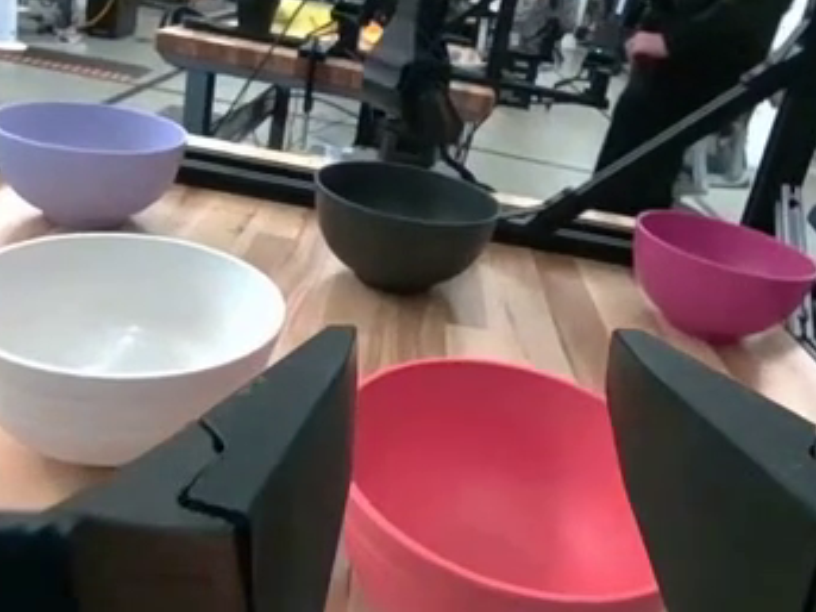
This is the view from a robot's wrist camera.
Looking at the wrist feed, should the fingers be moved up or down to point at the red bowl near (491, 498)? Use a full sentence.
For the jaws to point directly at the red bowl near (491, 498), the camera frame direction is down.
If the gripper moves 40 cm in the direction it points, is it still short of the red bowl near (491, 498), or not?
No
